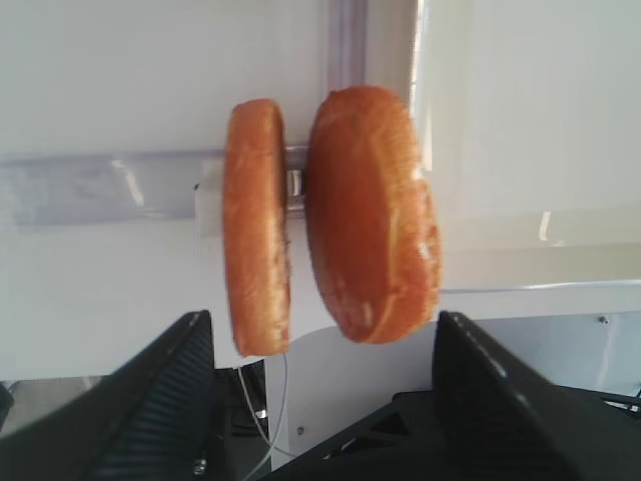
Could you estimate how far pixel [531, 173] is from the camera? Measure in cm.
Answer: Approximately 24.7 cm.
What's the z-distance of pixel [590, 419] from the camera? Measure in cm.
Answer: 7.3 cm, roughly.
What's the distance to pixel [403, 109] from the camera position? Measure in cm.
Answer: 16.2 cm.
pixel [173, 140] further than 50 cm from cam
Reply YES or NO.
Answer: NO
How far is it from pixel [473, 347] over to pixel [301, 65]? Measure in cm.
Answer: It comes to 15.9 cm.
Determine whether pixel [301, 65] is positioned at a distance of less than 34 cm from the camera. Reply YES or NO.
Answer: YES
